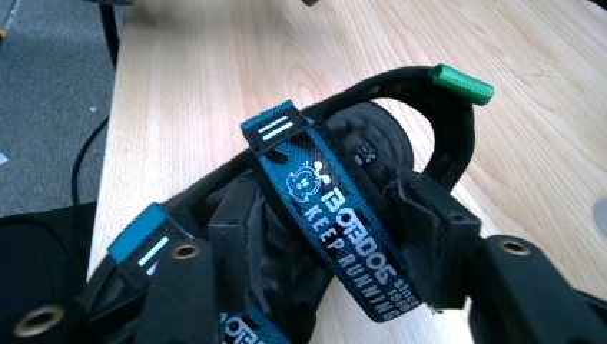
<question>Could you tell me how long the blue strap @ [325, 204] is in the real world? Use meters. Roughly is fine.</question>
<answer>approx. 0.08 m</answer>
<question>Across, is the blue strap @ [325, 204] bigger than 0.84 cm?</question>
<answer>yes</answer>
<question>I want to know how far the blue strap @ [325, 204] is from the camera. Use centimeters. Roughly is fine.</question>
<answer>approx. 9 cm</answer>
